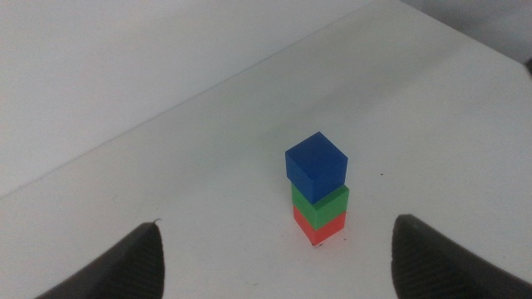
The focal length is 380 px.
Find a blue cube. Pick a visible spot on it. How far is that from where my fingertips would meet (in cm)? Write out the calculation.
Where the fingertips would meet: pixel (281, 241), depth ~ 11.9 cm
Blue cube: pixel (317, 161), depth ~ 41.0 cm
Ahead = object depth - fingertip depth = 41.0 - 11.9 = 29.1 cm
Right of the fingertips ~ 4.8 cm
Down from the fingertips ~ -1.8 cm
Distance = sqrt(ahead**2 + right**2 + down**2) = sqrt(29.1**2 + 4.8**2 + (-1.8)**2) = 29.5 cm
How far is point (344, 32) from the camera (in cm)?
76.6
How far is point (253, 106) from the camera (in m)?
0.674
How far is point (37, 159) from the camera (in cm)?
60.5
